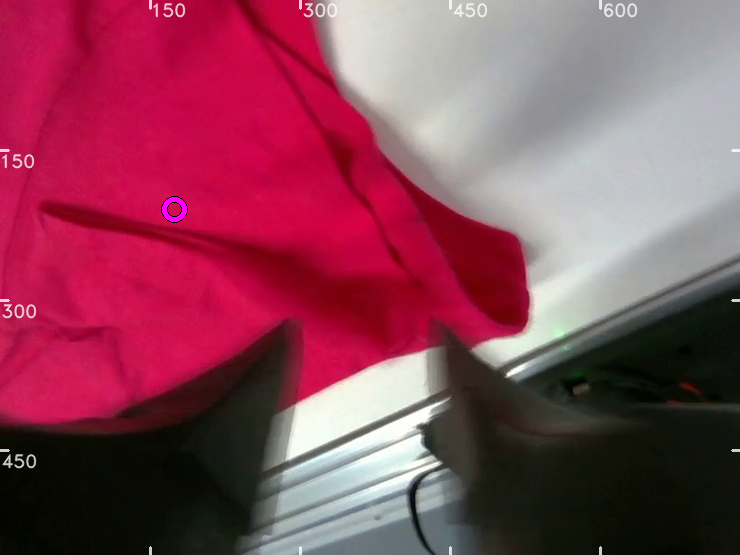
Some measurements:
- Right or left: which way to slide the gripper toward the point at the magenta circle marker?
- Left.
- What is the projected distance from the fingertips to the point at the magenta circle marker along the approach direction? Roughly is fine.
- ~7 centimeters.
